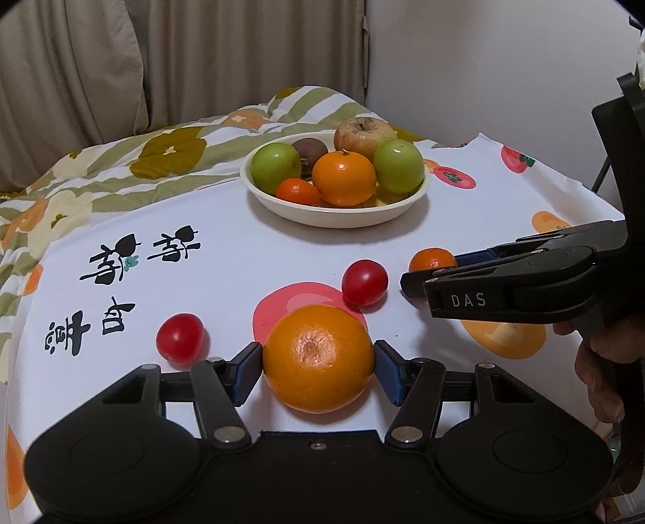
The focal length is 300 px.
In three-dimensional space, how far apart are the point at (239, 412) and the point at (98, 429)?

Around 11 cm, point to point.

How far is the point at (98, 429) from me, looking through this camera?

Approximately 5 cm.

Depth-wise, which is further back, the point at (401, 98) or the point at (478, 386)?

The point at (401, 98) is further.

So how far away from us is the point at (561, 351) in this picture?

Close to 18 cm.

